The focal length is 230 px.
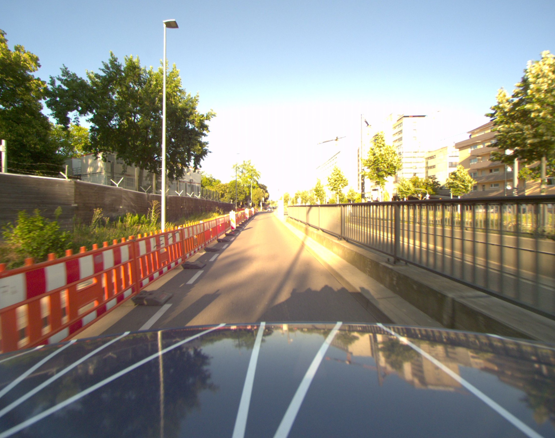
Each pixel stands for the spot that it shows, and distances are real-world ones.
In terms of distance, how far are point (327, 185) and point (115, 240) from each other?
78.5 ft

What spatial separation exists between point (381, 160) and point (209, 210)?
59.1 feet

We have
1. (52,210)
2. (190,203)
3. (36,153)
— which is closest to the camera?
(52,210)

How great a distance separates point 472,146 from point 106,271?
6425 cm

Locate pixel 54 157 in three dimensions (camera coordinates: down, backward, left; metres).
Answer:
(-7.71, -26.20, 27.90)

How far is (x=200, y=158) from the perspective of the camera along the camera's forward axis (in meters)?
28.4

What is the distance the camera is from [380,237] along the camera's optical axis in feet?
13.8

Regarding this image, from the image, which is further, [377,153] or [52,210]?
[377,153]

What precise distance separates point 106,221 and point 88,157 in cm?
2828

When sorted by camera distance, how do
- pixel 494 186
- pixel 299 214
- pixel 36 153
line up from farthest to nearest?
pixel 494 186 → pixel 36 153 → pixel 299 214

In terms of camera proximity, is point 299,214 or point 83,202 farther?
point 299,214

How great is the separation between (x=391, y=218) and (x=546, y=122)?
738 cm

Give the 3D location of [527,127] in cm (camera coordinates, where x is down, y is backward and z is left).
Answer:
(-313, -811, -846)

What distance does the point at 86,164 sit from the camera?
94.3 feet

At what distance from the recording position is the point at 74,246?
247 inches

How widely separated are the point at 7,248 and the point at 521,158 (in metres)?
14.9

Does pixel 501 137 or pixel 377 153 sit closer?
pixel 501 137

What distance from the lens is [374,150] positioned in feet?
56.4

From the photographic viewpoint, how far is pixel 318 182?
37188mm

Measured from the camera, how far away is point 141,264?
4.05 meters

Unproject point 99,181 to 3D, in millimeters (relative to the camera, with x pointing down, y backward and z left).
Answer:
(-4821, -27633, 23106)

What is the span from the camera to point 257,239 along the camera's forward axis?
37.7ft

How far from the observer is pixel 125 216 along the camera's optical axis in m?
9.34
